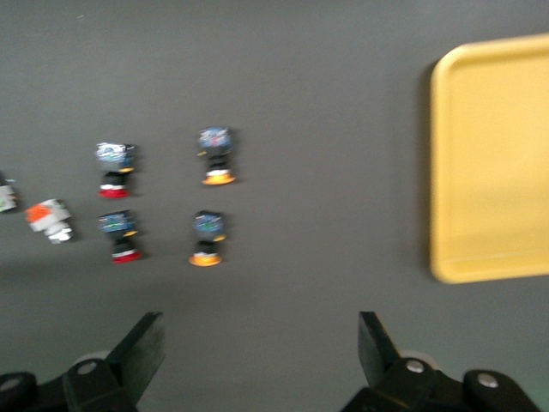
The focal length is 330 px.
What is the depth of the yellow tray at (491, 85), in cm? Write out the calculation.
True size ≈ 33.3 cm
Edge pixels: (489, 41), (489, 279)
Size in the image = 279 − 41 = 238 px
Depth = focal length × true size ÷ size in the image = 330 × 33.3 ÷ 238 = 46.2 cm
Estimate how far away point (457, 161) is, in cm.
47.6
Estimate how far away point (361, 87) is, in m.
0.456
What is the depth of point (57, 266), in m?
0.533
